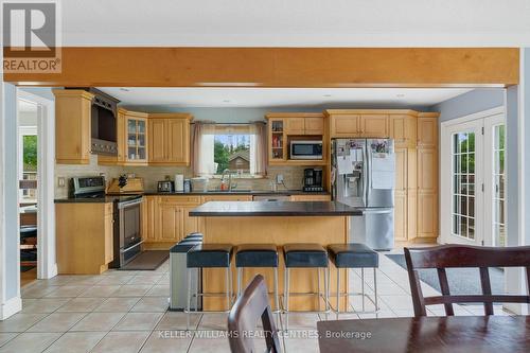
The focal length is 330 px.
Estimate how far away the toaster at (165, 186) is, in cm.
585.2
